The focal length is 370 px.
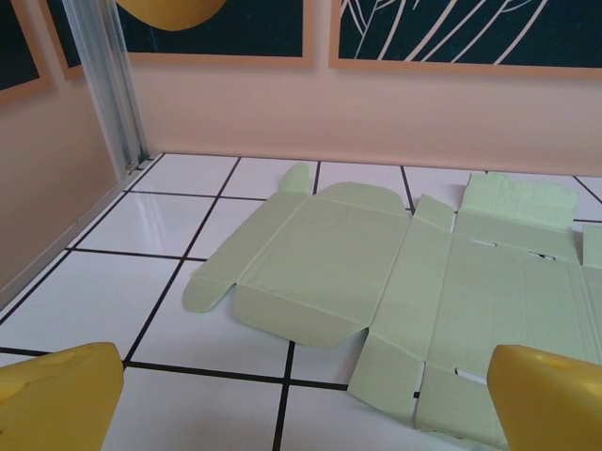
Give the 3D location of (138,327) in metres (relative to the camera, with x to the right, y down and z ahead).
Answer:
(-0.108, 0.067, 0.249)

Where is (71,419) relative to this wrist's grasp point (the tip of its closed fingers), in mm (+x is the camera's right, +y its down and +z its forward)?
(-48, 5, -18)

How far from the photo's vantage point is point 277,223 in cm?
35.2

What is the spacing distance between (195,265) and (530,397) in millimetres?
260

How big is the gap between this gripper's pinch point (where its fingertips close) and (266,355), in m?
0.147

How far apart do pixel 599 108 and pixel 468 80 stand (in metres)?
0.153

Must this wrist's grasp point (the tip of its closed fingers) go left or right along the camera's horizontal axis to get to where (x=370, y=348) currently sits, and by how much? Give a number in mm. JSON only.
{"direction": "right", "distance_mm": 44}

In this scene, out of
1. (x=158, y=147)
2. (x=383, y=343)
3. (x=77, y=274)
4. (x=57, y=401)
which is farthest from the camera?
(x=158, y=147)

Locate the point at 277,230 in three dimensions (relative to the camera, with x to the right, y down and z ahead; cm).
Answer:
(-1.9, 0.3, 34.2)

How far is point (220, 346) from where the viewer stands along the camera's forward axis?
237mm

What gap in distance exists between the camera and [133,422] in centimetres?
19.7

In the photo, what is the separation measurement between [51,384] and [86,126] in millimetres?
444

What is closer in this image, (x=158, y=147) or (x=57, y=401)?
(x=57, y=401)

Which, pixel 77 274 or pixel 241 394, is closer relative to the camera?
pixel 241 394

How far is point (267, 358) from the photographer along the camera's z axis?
230mm

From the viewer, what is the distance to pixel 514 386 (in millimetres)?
85

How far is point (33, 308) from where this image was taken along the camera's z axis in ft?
0.857

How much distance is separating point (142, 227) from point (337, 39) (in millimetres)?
293

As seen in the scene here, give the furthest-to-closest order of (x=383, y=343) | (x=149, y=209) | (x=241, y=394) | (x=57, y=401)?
(x=149, y=209) > (x=383, y=343) > (x=241, y=394) > (x=57, y=401)

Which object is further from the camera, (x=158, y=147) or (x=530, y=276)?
(x=158, y=147)

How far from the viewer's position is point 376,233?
339 millimetres

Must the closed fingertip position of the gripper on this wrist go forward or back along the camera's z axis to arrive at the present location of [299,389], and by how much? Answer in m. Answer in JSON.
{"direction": "forward", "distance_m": 0.120}

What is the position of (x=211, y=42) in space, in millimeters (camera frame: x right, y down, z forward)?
(-104, -218, 436)

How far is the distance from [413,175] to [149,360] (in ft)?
1.104

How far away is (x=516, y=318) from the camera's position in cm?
25.8

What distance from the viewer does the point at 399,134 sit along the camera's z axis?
0.469 m

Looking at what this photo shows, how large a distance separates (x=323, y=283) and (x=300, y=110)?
0.263 meters
